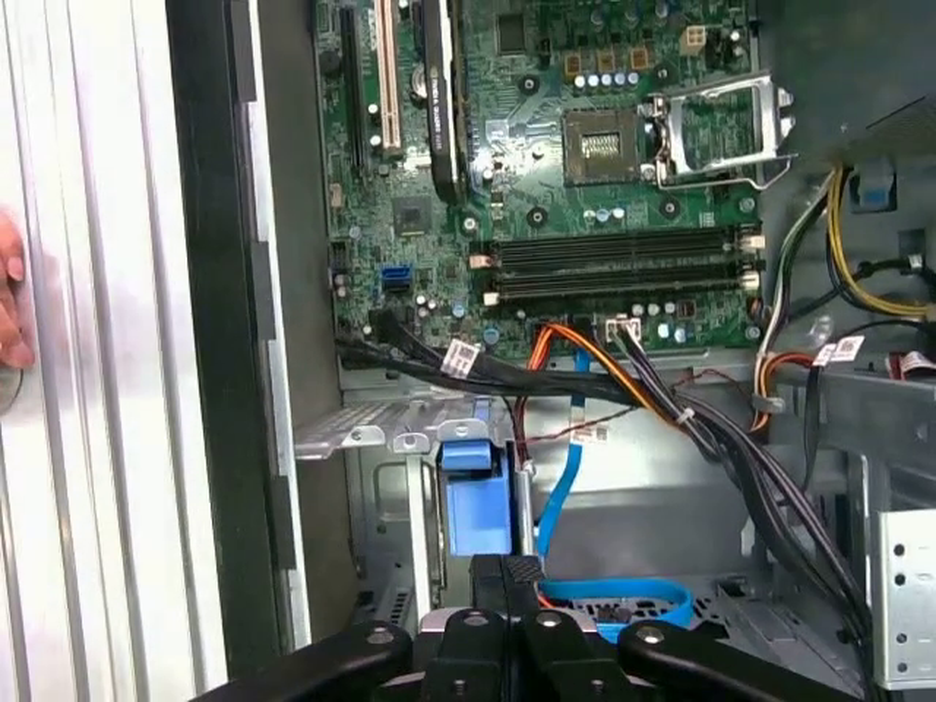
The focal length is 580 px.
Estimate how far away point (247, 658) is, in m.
0.188
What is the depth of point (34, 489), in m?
0.374
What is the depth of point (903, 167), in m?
0.331
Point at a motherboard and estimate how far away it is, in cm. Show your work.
Location: (502, 205)
Edges: (326, 179), (742, 179)
Size in the image = 742 − 326 = 416 px
Physical size ≈ 23.1 cm
Depth = focal length × physical size ÷ size in the image = 580 × 23.1 ÷ 416 = 32.2 cm
